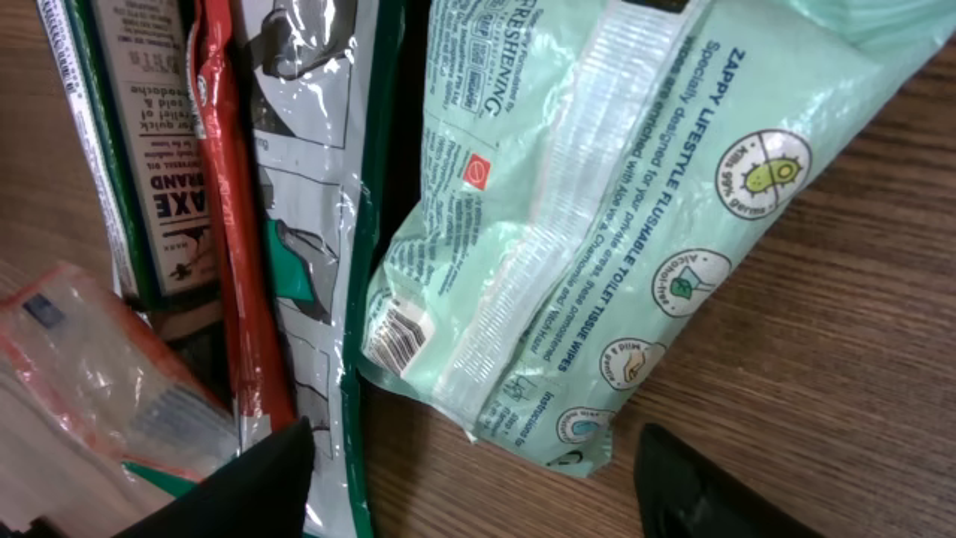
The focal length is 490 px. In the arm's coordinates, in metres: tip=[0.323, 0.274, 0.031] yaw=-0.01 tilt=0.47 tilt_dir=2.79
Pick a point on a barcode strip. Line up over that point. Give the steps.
Barcode strip: pixel (399, 338)
Where the gripper would land: (494, 417)
Error right in the picture ≈ -0.027 m
Error up in the picture ≈ 0.011 m
Picture right, in the arm's axes = (cos(yaw), sin(yaw)) = (cos(-0.01), sin(-0.01)) = (1.000, -0.010)
Picture up, in the arm's axes = (-sin(yaw), cos(yaw)) = (0.010, 1.000)
Move = error right * picture right + error up * picture up = -0.027 * (1.000, -0.010) + 0.011 * (0.010, 1.000) = (-0.027, 0.011) m
New position = tip + move = (0.323, 0.274) + (-0.027, 0.011) = (0.296, 0.285) m
Length of the move = sqrt((-0.027)^2 + 0.011^2) = 0.029 m
Lined up before the move (within 0.02 m)? 0.029 >= 0.02, so no
